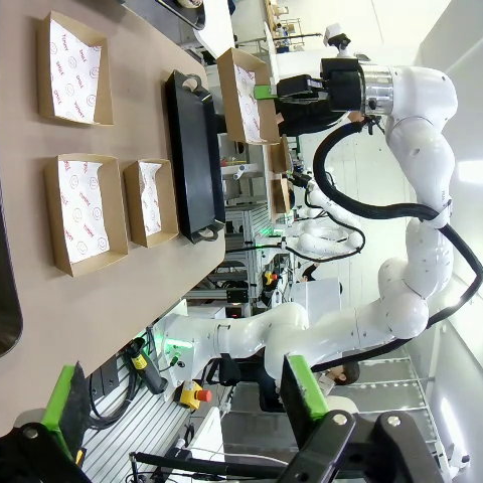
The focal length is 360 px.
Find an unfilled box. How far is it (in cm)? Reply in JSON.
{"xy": [83, 181], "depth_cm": 47.5}
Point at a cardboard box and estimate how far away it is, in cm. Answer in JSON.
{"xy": [53, 90], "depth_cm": 41.8}
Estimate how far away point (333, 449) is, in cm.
7.8
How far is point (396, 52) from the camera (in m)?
3.600
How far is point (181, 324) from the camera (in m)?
1.030
